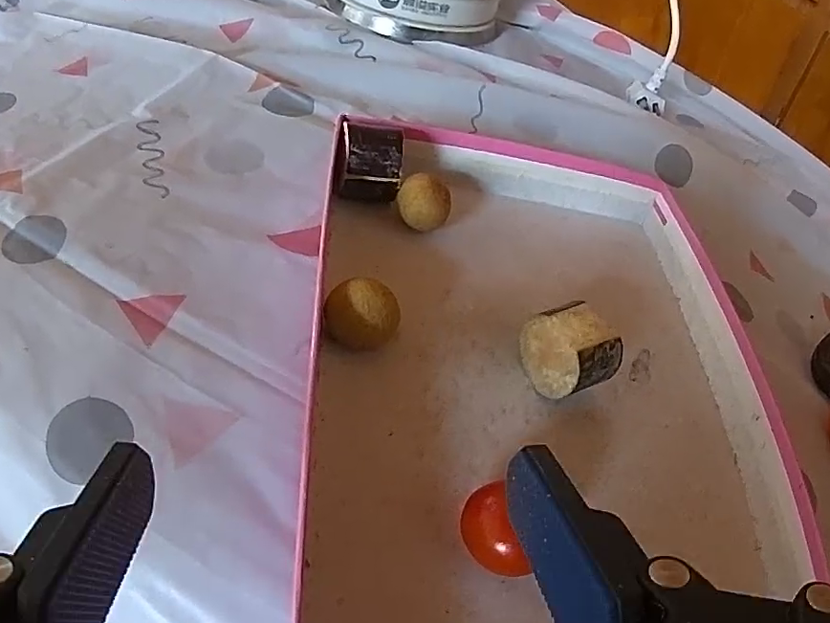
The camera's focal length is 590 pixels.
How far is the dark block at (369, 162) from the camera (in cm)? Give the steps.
Physical size ≈ 3.6 cm
Edge pixels: (365, 202), (373, 124)
Apparent size = √((373 − 365)² + (202 − 124)²) = 78 px
Depth = focal length × physical size / apparent size = 590 × 3.6 / 78 = 27.2 cm
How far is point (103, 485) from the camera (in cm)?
9.4
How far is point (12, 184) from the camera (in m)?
0.253
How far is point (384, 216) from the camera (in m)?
0.265
